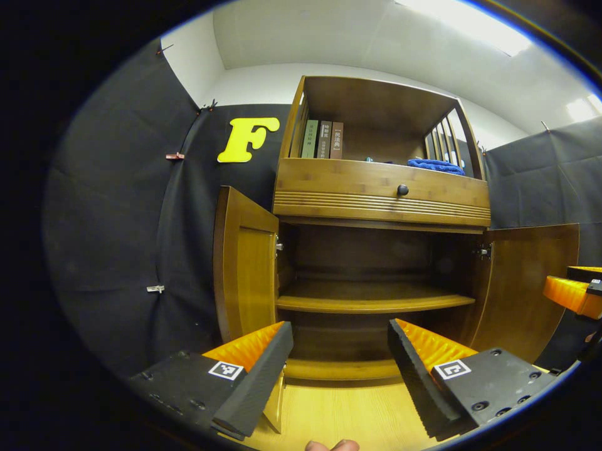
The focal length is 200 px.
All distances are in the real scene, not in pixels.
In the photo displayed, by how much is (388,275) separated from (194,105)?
149.0cm

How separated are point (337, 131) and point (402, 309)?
28.47 inches

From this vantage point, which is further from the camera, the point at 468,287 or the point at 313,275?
the point at 313,275

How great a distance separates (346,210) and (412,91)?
616 mm

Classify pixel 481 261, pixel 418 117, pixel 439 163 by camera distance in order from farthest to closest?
pixel 418 117, pixel 439 163, pixel 481 261

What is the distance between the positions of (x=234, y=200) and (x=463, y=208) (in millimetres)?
495

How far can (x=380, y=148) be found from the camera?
0.825 metres

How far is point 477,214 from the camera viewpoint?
0.358 meters

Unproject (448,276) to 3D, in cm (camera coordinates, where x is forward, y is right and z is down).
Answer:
(52.3, 49.1, 20.0)

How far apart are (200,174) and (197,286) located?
0.623m

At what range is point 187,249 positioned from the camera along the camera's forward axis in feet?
2.841

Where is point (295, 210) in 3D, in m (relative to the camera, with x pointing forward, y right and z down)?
(0.437, -0.014, -0.038)

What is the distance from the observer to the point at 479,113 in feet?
3.584

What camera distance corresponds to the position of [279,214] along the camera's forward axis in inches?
17.34

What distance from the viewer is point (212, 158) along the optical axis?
3.043ft

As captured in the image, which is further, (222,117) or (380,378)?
(222,117)

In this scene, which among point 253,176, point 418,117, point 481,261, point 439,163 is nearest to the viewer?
point 481,261

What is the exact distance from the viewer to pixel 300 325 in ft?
2.486

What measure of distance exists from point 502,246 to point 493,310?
0.184 m

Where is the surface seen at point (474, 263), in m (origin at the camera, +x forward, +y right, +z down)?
(0.386, 0.465, 0.119)

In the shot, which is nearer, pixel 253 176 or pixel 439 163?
pixel 439 163

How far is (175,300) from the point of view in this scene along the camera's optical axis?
811 millimetres

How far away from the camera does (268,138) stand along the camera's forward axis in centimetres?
96.1
